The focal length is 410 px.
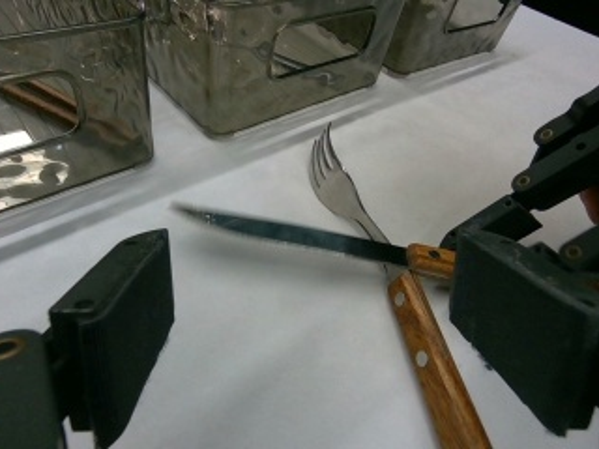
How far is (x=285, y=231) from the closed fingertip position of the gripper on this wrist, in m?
0.07

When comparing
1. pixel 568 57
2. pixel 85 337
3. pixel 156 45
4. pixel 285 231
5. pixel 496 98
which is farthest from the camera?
pixel 568 57

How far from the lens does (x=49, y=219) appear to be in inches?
7.03

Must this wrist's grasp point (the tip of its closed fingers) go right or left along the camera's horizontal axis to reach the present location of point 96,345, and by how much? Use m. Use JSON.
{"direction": "left", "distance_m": 0.036}

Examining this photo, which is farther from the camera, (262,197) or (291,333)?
(262,197)

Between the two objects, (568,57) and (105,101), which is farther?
(568,57)

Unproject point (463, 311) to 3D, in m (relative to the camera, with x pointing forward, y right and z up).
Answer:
(0.096, 0.038, -0.020)

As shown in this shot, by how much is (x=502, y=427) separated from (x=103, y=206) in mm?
192

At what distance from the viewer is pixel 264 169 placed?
22.7cm

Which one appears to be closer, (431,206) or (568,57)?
(431,206)

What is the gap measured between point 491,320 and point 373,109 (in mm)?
229

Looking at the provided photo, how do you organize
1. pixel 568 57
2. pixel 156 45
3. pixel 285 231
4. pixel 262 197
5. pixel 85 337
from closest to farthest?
pixel 85 337 → pixel 285 231 → pixel 262 197 → pixel 156 45 → pixel 568 57

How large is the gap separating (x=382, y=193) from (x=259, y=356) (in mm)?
119

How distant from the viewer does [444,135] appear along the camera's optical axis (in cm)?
28.3

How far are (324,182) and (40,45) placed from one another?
0.14 m

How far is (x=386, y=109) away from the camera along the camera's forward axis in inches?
11.56

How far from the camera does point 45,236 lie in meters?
0.17

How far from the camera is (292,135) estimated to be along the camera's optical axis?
0.829 ft

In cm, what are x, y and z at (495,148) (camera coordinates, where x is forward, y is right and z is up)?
(28.3, 13.3, 5.2)

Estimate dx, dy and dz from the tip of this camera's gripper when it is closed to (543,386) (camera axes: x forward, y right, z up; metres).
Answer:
(-0.040, 0.039, -0.021)

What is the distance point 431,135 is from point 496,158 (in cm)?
4.5

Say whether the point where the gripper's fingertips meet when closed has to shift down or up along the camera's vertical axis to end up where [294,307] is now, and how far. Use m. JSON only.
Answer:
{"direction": "down", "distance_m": 0.028}

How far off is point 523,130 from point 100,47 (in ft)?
0.94

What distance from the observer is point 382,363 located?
0.532 feet

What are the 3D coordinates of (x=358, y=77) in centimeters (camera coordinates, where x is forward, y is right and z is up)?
(28.9, 4.1, 10.4)

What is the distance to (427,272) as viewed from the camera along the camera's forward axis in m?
0.18

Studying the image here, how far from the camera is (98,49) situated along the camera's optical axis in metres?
0.15
